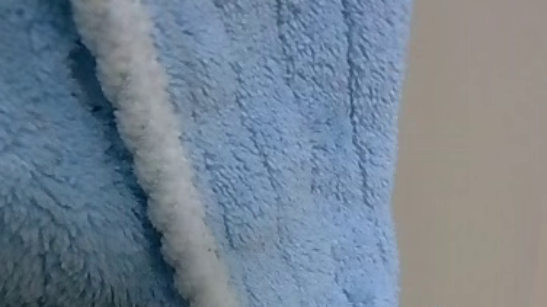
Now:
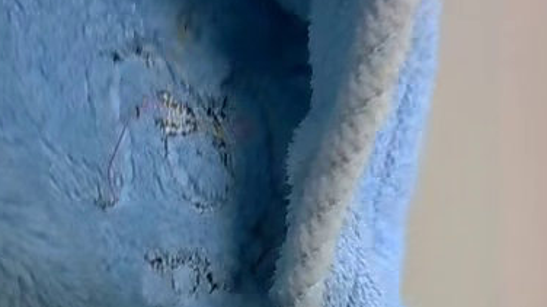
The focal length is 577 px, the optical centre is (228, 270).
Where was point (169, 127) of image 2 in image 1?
out of view
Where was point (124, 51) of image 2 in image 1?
out of view
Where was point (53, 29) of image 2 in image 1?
out of view
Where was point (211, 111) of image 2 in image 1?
out of view
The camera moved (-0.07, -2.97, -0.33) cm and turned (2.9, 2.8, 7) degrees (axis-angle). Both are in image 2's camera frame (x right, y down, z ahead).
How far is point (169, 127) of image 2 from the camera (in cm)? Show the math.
Same point in image 1: out of view, so can't triangulate
Depth by eye ≈ 9.9 cm
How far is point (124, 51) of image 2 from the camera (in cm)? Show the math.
Same point in image 1: out of view, so can't triangulate
Depth by eye ≈ 9.3 cm
